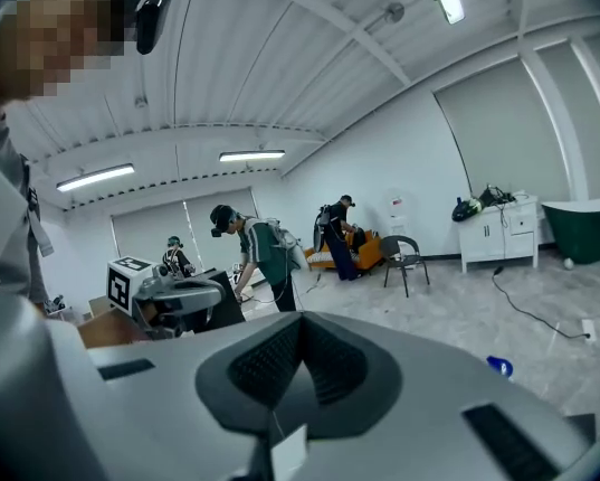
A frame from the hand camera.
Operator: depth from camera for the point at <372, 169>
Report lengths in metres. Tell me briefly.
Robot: 2.66 m or so.
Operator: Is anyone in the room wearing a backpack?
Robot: Yes, someone in the room is wearing a backpack.
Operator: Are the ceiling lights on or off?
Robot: The ceiling lights are on.
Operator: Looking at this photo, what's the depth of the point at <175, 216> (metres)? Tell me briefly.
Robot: Depth: 3.37 m.
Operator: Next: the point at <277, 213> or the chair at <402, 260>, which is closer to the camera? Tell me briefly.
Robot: The chair at <402, 260> is the nearer one.
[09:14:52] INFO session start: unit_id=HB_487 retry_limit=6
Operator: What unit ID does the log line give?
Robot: The log line gives the unit ID as HB_487.
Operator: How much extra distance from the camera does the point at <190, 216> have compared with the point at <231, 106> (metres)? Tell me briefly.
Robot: by 1.89 m
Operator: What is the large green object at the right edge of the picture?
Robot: It looks like a green bathtub with a white rim.
